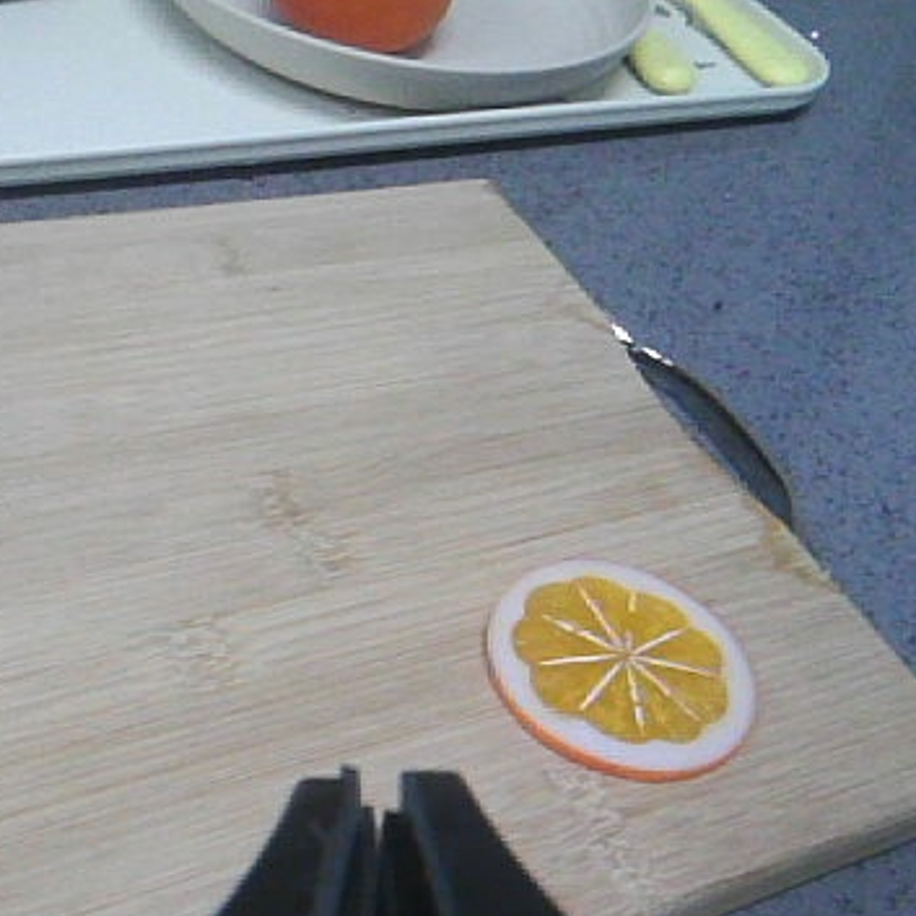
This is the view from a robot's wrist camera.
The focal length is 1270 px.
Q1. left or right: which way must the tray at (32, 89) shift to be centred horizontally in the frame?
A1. right

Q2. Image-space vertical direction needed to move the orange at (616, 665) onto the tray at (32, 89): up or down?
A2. up

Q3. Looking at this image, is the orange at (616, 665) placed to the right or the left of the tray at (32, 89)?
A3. right

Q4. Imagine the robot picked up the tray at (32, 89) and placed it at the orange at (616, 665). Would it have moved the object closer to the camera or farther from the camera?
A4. closer

